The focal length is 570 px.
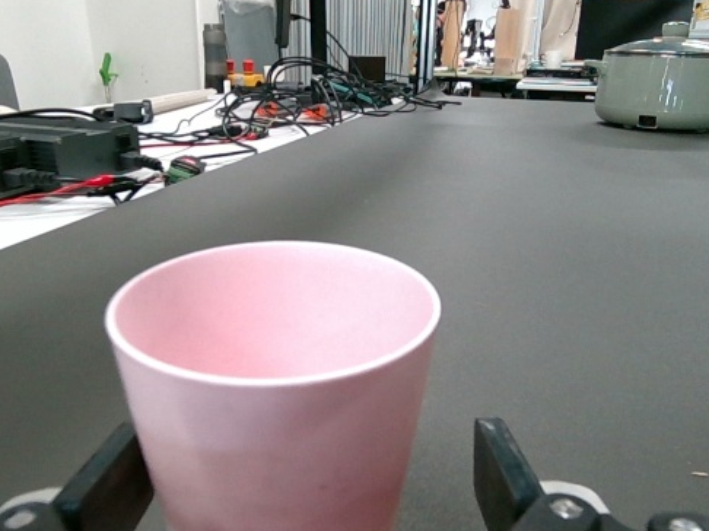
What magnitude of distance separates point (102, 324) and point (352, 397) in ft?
0.753

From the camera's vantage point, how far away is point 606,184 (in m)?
0.617

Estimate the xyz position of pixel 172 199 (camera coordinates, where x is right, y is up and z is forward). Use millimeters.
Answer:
(-174, 64, 538)

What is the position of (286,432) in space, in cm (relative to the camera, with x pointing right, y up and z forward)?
(-1.3, -3.1, 10.5)

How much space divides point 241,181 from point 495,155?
14.25 inches

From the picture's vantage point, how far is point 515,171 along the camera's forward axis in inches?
26.72

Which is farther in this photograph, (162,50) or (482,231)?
(162,50)

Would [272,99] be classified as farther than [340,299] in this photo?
Yes

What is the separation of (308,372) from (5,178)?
19.21 inches

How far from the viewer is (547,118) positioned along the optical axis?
1202 millimetres

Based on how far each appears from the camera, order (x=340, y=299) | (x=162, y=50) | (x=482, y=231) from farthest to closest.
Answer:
(x=162, y=50) → (x=482, y=231) → (x=340, y=299)

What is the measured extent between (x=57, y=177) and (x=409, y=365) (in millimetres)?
531

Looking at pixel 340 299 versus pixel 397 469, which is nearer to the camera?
pixel 397 469

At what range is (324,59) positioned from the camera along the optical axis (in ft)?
4.533

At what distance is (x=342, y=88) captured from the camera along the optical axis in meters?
1.335

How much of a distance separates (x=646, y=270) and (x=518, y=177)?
0.293 meters

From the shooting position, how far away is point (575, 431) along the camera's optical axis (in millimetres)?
219

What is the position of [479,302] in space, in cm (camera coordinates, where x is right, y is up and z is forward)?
(7.2, -2.1, 32.7)

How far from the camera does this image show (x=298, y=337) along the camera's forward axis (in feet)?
0.552

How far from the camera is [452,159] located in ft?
2.444

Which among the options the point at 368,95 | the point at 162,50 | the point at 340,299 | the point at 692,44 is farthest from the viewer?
the point at 162,50

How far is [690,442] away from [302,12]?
1.401 metres

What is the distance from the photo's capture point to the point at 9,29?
2242 millimetres
